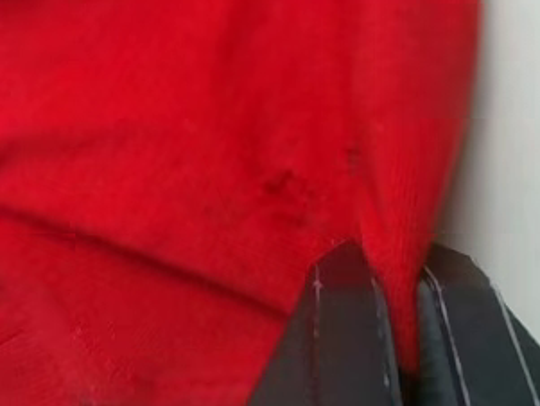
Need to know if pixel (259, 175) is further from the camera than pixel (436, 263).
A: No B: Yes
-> B
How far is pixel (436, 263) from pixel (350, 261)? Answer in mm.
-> 10 mm
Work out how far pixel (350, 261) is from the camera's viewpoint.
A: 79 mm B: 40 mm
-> A
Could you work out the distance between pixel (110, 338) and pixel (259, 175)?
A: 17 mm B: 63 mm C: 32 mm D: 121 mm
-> C
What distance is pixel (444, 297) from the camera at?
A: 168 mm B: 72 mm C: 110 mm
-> B
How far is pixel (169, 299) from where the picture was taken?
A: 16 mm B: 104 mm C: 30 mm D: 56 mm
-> B
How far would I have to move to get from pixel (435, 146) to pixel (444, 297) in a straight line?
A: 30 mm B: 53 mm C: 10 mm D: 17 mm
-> A
